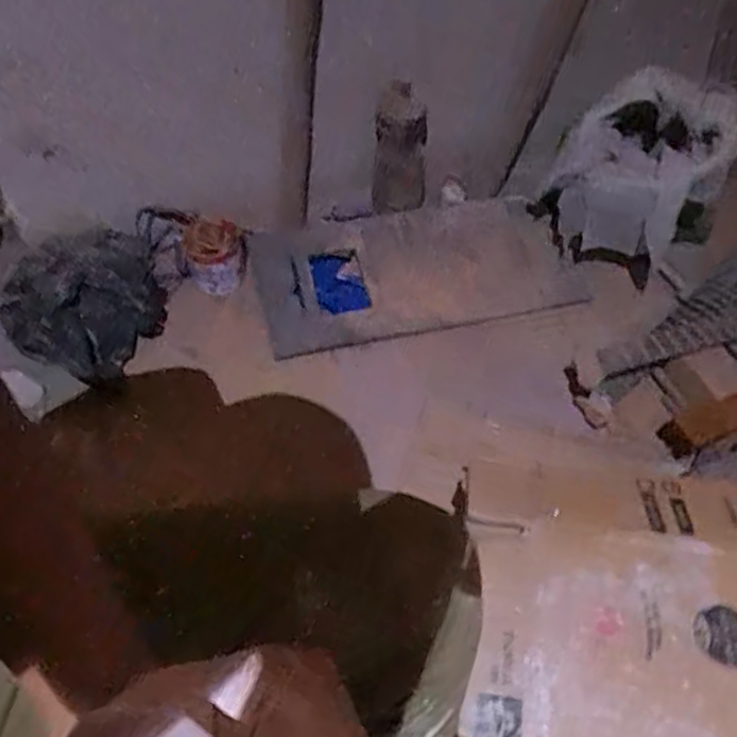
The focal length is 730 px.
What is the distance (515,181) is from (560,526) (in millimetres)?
921

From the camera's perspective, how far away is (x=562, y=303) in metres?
1.342

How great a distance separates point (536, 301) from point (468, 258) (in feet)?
0.510

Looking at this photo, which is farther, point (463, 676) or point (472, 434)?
point (472, 434)

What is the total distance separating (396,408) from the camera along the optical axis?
4.315 feet

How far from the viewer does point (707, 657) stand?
0.593 metres

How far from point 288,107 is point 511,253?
0.498 metres

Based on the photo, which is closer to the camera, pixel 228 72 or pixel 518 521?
pixel 518 521

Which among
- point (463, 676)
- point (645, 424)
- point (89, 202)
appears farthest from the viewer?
point (89, 202)

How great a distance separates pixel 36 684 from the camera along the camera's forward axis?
43.0 centimetres

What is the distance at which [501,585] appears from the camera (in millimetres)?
631

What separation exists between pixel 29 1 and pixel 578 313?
3.605 ft

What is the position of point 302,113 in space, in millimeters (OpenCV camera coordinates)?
(-123, -472, 1341)

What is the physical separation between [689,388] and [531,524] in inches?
25.87

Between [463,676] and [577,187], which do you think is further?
[577,187]

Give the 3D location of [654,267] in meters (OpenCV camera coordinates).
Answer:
(0.533, -0.189, 1.351)

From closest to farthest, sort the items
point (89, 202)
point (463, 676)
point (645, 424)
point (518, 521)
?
point (463, 676), point (518, 521), point (645, 424), point (89, 202)

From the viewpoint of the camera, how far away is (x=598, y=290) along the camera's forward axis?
134.3cm

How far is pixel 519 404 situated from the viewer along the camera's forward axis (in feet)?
4.201

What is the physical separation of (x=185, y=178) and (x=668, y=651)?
3.802ft

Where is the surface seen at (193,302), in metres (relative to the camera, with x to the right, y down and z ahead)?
(-0.326, -0.124, 1.354)

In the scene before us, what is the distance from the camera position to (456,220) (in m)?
1.424

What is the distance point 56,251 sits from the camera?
1.274 meters
